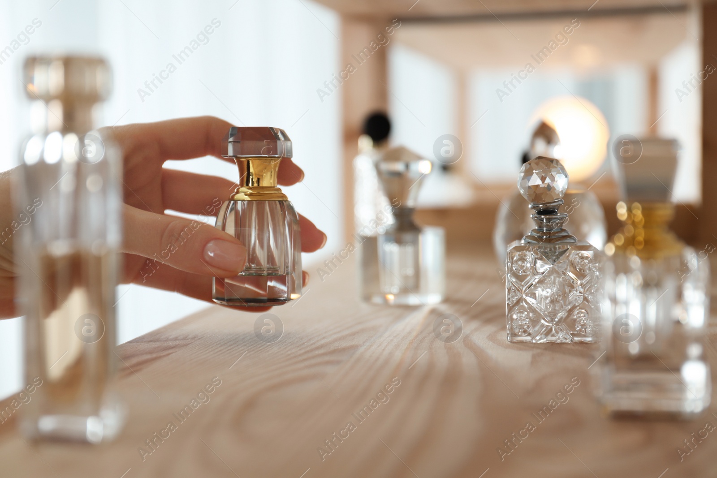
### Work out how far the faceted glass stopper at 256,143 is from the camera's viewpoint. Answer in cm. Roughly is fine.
approx. 39 cm

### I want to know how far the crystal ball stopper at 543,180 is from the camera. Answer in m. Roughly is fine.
approx. 0.37 m

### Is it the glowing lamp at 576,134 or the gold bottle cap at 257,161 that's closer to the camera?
the gold bottle cap

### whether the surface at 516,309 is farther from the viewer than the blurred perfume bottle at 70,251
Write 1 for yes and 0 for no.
1

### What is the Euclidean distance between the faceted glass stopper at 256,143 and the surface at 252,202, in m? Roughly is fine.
approx. 0.02 m

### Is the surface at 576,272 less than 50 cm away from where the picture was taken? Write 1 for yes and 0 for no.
1

